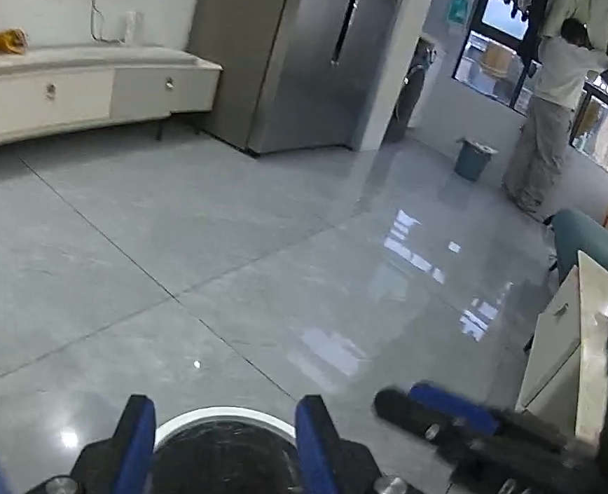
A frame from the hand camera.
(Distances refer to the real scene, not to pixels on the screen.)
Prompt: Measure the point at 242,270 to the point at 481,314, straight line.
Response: Somewhere around 3.0 ft.

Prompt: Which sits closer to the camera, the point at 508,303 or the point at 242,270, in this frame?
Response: That would be the point at 242,270.

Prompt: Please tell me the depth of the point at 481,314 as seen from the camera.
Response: It's 4.9 ft away.

